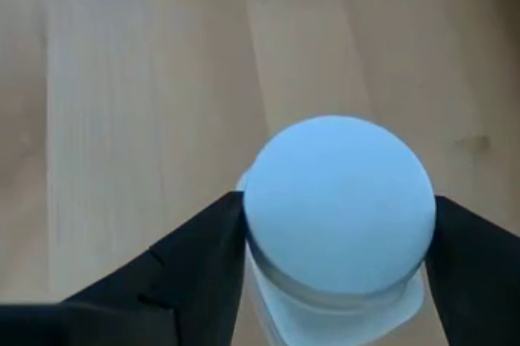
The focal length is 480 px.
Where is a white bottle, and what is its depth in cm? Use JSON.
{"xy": [336, 184], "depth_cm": 9.7}
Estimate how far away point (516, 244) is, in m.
0.079
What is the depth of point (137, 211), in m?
0.193
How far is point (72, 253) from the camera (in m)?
0.187
